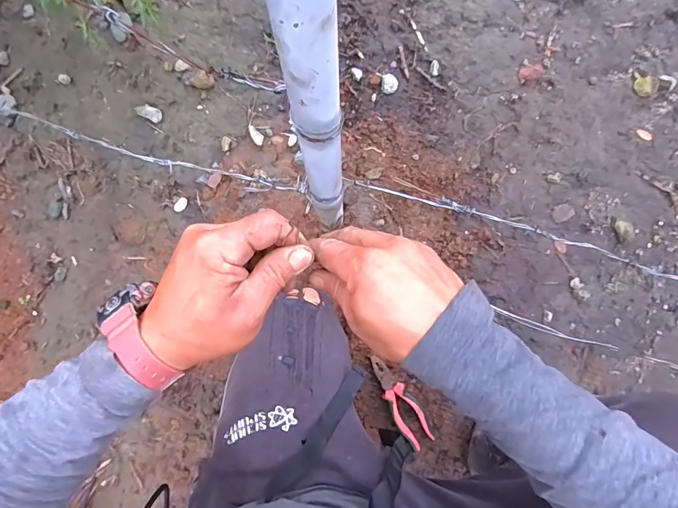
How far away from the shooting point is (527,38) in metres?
0.818

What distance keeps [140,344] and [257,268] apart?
87 millimetres

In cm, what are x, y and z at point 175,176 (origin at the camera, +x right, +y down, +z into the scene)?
(-31.9, -15.1, 79.9)

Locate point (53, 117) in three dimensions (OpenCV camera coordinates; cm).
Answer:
(-55.4, -26.4, 79.5)

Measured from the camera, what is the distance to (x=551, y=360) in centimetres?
81.4

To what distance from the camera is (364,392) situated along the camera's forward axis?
0.785 metres

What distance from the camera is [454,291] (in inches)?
10.93

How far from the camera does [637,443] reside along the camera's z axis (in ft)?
0.783

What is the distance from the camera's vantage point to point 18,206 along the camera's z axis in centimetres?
79.7

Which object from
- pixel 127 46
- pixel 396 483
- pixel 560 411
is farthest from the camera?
pixel 127 46

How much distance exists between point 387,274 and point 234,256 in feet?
0.320

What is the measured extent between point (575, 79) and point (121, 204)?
3.043ft

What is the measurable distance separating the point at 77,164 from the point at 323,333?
1.941 feet

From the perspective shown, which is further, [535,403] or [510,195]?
[510,195]

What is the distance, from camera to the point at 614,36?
82.0 cm

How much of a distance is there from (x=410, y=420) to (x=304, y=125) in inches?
23.66

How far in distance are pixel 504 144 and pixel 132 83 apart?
0.730 meters

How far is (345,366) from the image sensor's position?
2.027 ft

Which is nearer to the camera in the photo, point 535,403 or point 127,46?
point 535,403

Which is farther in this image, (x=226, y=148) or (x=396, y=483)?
(x=226, y=148)

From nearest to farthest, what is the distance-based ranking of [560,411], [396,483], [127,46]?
[560,411] < [396,483] < [127,46]

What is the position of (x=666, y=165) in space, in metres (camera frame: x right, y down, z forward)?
(0.649, -0.176, 0.814)

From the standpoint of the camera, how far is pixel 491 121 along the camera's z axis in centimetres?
80.8
